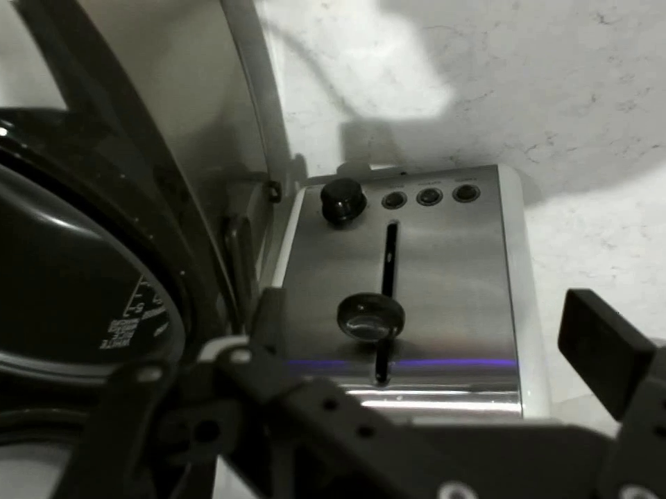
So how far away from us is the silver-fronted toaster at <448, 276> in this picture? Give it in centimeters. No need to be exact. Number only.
28

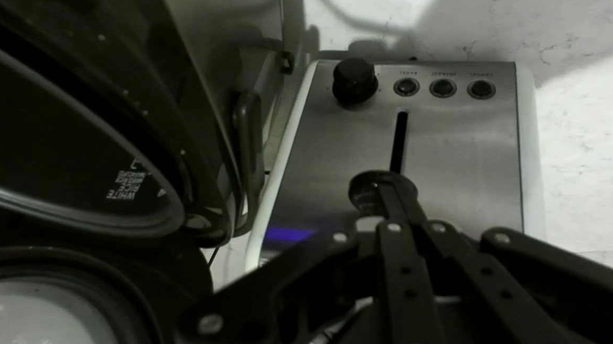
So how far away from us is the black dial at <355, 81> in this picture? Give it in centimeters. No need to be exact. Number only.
24

